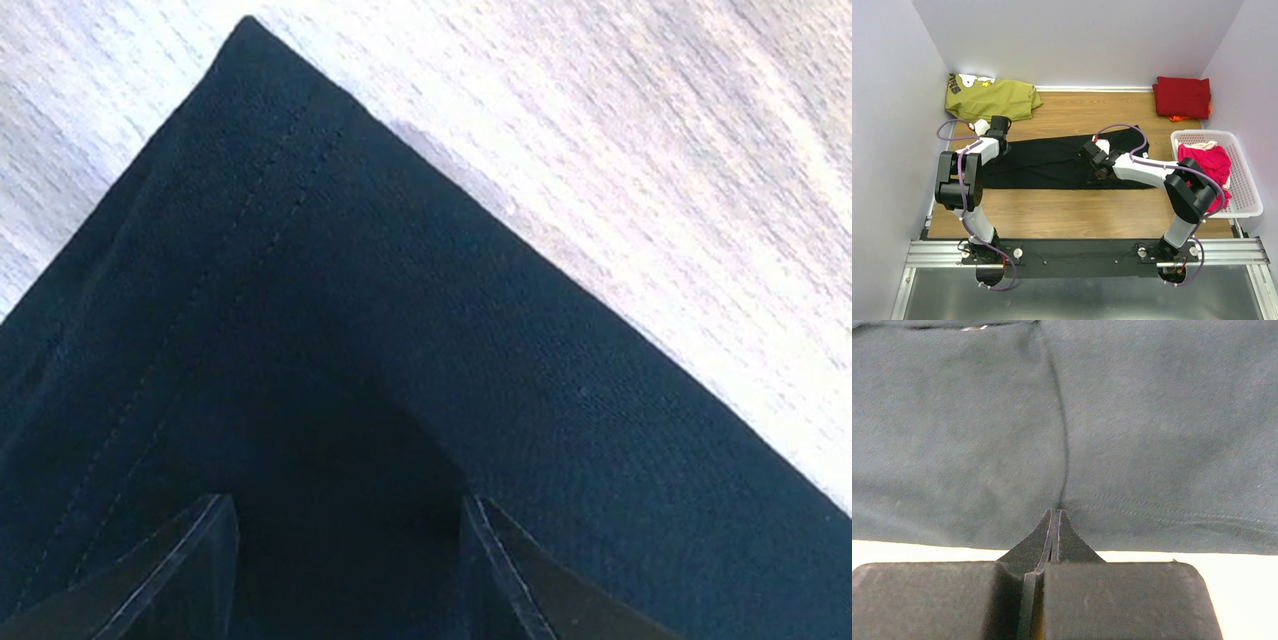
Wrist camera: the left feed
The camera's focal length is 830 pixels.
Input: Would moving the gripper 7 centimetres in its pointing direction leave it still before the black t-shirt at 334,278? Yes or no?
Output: no
